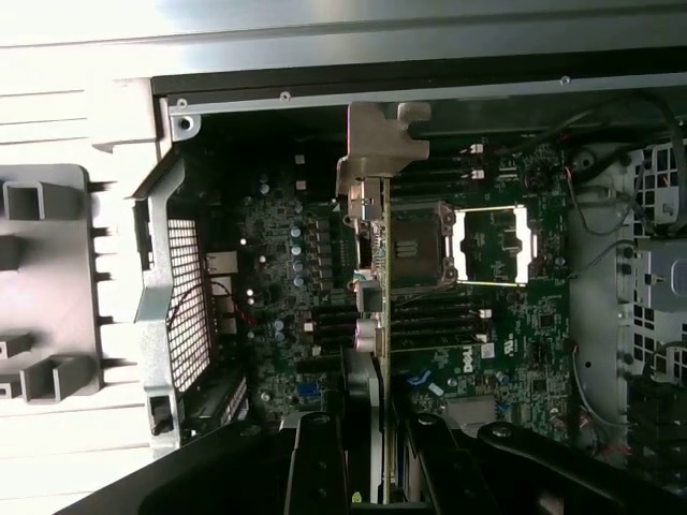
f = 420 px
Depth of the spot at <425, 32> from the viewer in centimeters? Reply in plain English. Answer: Along the camera's viewing axis, the spot at <425, 32> is 36.0 cm out.
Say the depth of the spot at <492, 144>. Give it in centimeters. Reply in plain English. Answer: The scene depth at the spot at <492, 144> is 34.4 cm.
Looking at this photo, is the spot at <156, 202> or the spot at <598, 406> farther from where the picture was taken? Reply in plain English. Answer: Of the two, the spot at <156, 202> and the spot at <598, 406>, the farther is the spot at <598, 406>.
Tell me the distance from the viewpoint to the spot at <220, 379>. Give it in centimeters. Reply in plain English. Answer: From the viewpoint of this photo, the spot at <220, 379> is 32.1 cm away.
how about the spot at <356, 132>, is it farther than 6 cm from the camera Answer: yes
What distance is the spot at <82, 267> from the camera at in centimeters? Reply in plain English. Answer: The range from the camera to the spot at <82, 267> is 37.0 cm.
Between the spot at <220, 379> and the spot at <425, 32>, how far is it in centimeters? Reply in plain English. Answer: The straight-line distance between the spot at <425, 32> and the spot at <220, 379> is 33.2 cm.
